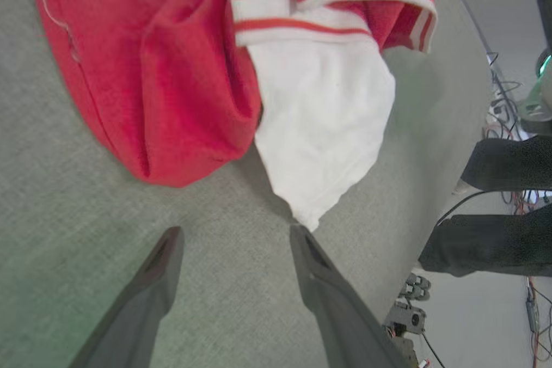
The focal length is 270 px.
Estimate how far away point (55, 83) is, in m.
0.120
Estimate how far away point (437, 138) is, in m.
0.283
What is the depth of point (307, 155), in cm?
15.4
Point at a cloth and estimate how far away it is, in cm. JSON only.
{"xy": [158, 72], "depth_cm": 11.9}
